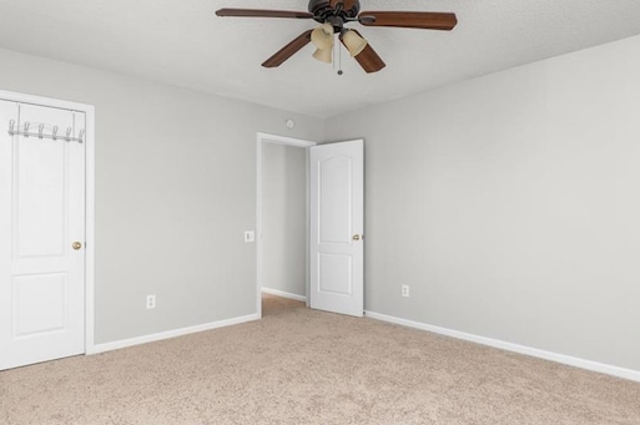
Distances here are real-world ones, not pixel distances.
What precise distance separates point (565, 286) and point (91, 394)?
11.5 feet

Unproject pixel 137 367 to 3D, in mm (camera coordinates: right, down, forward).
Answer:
(-1395, 1186, 3129)

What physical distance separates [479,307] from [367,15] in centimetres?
275

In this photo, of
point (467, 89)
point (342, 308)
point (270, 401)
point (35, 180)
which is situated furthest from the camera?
point (342, 308)

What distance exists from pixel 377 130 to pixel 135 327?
10.5 ft

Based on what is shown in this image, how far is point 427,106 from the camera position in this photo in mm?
4183

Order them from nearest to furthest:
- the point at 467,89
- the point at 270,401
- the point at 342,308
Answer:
1. the point at 270,401
2. the point at 467,89
3. the point at 342,308

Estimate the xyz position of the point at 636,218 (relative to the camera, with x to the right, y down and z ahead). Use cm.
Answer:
(221, 4, 290)

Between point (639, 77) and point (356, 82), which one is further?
point (356, 82)

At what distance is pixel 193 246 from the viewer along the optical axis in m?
4.09

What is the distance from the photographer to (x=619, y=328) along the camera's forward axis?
2971mm

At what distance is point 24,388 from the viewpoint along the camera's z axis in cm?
273

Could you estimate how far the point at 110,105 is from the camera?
3.58 meters

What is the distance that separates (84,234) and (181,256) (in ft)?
2.86

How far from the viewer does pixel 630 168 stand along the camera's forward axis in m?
2.93

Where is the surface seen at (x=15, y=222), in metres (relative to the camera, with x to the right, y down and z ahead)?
(-2.32, 0.08, 3.12)

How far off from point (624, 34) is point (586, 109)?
52 cm

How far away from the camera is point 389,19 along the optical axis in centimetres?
212

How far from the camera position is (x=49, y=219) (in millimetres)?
3277

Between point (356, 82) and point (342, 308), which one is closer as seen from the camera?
point (356, 82)

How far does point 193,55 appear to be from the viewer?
3230 millimetres

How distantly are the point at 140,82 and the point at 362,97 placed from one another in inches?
86.0

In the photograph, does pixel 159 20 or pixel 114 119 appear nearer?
pixel 159 20
